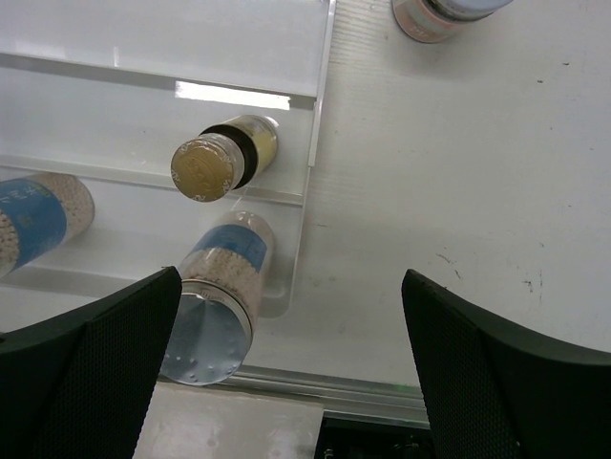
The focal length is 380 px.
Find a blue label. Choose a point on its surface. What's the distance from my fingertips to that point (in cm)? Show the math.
Where the fingertips would meet: at (289, 277), depth ~ 14.9 cm
Blue label: at (36, 215), depth ~ 25.7 cm
Forward = object depth - fingertip depth = 25.7 - 14.9 = 10.8 cm
Right of the fingertips ~ -18.1 cm
Down from the fingertips ~ -3.0 cm
Distance = sqrt(forward**2 + right**2 + down**2) = sqrt(10.8**2 + (-18.1)**2 + (-3.0)**2) = 21.3 cm
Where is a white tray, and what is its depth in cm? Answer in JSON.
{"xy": [113, 81], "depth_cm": 29.4}
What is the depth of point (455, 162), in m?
0.314
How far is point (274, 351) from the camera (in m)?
0.374
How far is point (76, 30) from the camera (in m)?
0.282
